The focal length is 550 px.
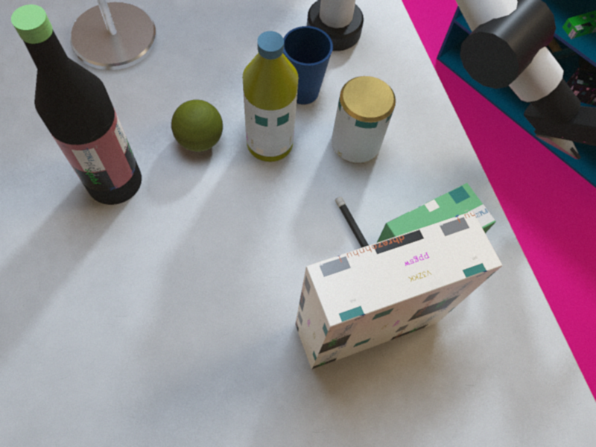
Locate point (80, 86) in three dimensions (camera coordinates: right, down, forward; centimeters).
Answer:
(-22.4, -14.0, 56.0)

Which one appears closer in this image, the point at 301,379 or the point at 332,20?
the point at 301,379

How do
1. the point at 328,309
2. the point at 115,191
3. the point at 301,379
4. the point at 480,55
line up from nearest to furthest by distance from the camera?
the point at 328,309, the point at 480,55, the point at 301,379, the point at 115,191

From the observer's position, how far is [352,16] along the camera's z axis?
0.856 meters

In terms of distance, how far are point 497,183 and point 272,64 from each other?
4.356ft

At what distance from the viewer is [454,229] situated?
0.519 meters

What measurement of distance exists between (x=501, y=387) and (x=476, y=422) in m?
0.055

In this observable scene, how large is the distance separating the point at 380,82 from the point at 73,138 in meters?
0.386

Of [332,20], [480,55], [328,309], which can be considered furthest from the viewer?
[332,20]

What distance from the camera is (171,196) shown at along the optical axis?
0.756m

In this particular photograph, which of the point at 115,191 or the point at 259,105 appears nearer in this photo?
the point at 259,105

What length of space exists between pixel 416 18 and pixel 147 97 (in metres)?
1.519

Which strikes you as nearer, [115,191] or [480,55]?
[480,55]

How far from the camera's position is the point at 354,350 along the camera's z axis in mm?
656

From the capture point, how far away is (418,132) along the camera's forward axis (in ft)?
2.695

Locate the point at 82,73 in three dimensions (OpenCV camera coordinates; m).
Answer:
(-0.223, -0.155, 0.564)

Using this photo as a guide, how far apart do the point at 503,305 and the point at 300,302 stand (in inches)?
11.60

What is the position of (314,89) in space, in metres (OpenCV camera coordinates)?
(0.023, -0.196, 0.799)

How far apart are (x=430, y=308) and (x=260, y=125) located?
31.6 centimetres

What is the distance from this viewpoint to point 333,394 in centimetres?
65.7

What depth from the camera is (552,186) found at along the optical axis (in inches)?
69.95

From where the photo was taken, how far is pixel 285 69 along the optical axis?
644 mm

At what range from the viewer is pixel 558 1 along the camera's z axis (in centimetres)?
160.0
